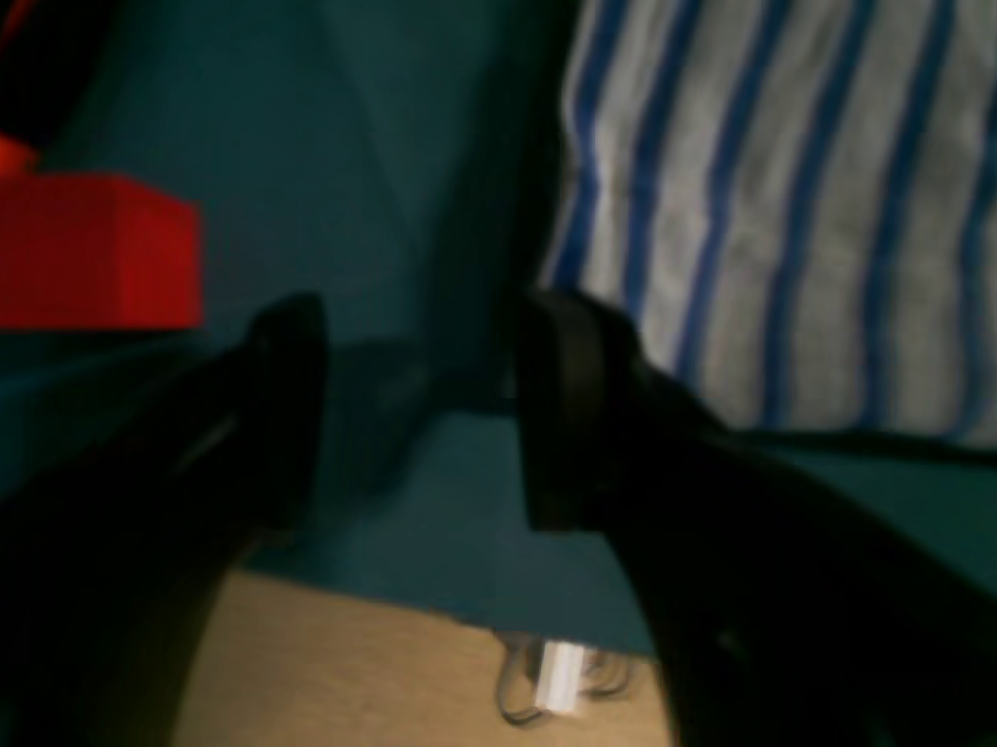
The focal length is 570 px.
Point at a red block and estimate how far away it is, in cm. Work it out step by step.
Pixel: (84, 237)
Edges: (89, 174), (89, 330)
Apparent size = 330 − 174 = 156 px
Physical size ≈ 3.1 cm
Depth = focal length × physical size / apparent size = 570 × 3.1 / 156 = 11.3 cm
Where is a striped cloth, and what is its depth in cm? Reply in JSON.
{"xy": [828, 216], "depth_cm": 12.3}
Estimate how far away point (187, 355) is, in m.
0.143
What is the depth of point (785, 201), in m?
0.123
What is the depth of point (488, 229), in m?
0.134
